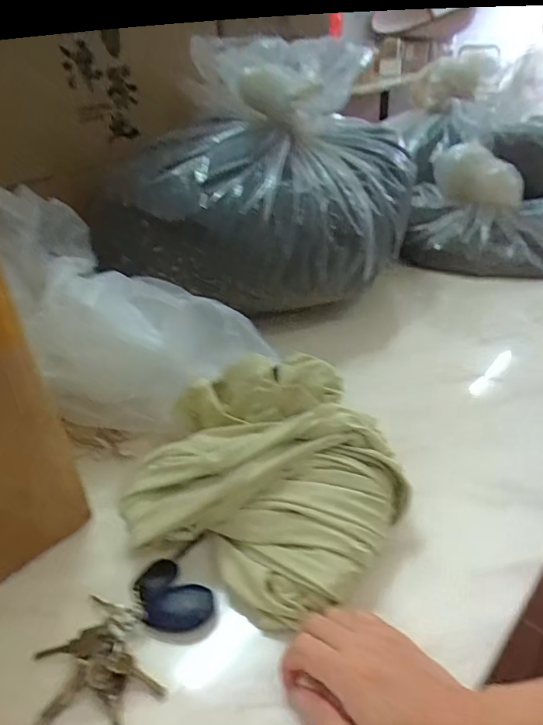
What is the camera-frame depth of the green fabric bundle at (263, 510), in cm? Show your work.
Edges: (341, 380), (219, 574)
Real size across the view ≈ 21.0 cm
Size in pixels = √((341 − 219)² + (574 − 380)²) = 229 px
Focal length ≈ 510 px
Distance = focal length × real size / size in pixels = 510 × 21.0 / 229 = 46.8 cm
